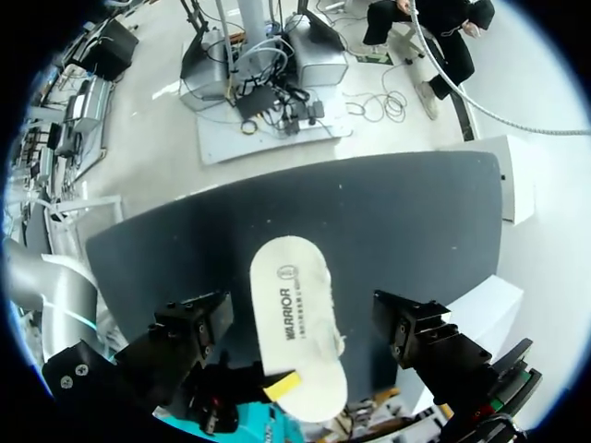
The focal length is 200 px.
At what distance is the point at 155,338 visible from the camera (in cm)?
4.8

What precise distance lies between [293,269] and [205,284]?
0.240 meters

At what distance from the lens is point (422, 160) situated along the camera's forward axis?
0.984 ft

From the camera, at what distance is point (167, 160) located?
0.927 meters

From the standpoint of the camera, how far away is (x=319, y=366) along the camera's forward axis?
158 millimetres

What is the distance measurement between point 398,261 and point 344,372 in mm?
312

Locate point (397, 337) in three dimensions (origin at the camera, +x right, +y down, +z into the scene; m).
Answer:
(0.045, 0.051, 0.072)

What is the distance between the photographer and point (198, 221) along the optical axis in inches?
11.61

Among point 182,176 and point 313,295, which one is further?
point 182,176

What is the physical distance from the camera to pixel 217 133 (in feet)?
2.853

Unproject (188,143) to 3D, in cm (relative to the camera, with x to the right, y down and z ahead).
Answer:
(-64.9, -48.4, 92.5)

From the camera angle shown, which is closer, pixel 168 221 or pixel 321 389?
pixel 321 389

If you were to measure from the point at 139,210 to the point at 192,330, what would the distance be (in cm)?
136.9

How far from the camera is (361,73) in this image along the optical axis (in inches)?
36.73

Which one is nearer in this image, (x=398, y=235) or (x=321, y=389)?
(x=321, y=389)

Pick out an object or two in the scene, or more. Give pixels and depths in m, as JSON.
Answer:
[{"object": "insole", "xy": [294, 315], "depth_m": 0.157}]

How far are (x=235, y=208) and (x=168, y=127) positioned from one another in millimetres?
1099

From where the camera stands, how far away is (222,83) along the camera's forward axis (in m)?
0.641
